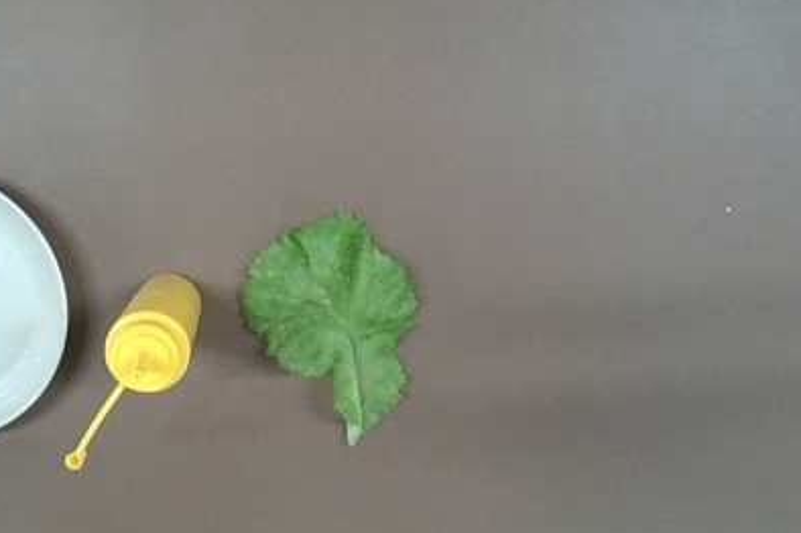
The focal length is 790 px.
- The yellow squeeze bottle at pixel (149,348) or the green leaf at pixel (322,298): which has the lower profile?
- the green leaf
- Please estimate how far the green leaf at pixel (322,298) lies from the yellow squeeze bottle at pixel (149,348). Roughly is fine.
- 16cm
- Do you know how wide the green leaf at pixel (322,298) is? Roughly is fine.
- 14cm
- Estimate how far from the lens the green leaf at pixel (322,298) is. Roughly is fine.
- 55cm
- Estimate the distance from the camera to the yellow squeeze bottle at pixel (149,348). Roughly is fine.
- 43cm
